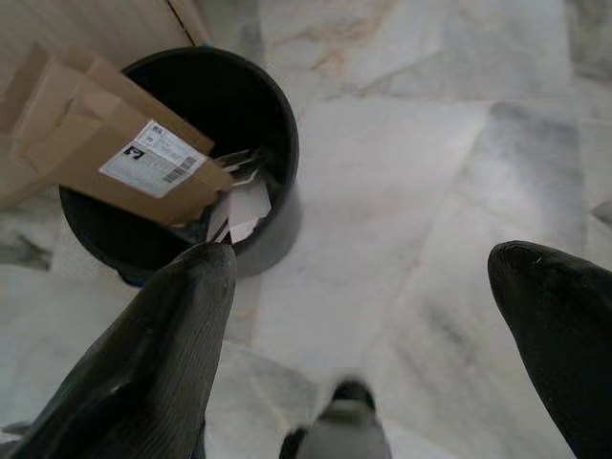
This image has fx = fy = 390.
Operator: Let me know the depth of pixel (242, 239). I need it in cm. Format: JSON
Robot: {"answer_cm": 47.4}
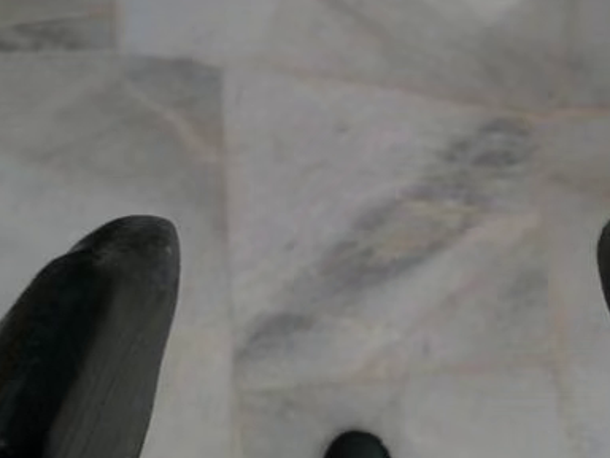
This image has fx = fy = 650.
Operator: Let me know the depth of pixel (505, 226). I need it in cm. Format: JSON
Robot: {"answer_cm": 66.5}
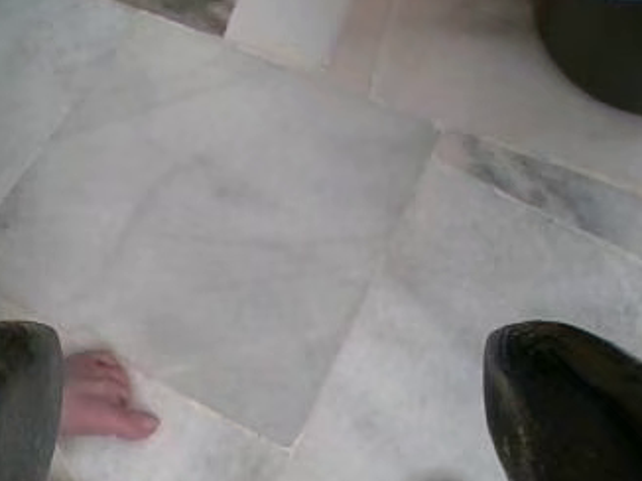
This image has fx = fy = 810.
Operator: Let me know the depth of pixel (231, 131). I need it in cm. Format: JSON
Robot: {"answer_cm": 77.7}
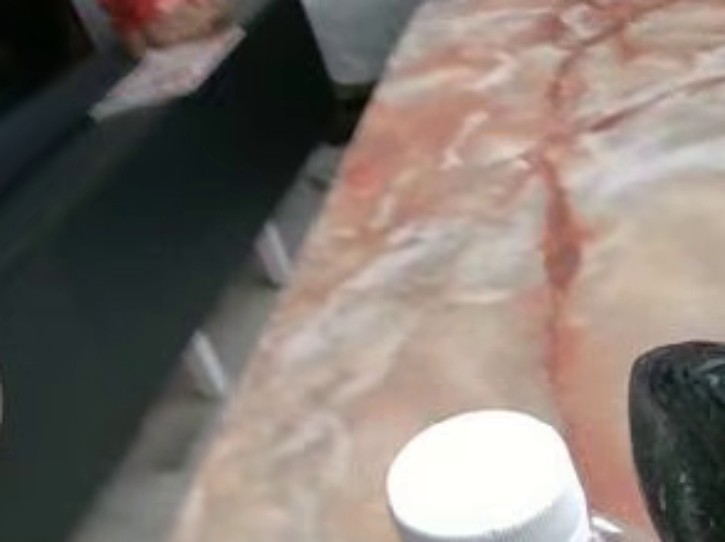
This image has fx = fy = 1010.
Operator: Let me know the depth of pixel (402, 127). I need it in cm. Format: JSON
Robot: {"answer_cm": 66.3}
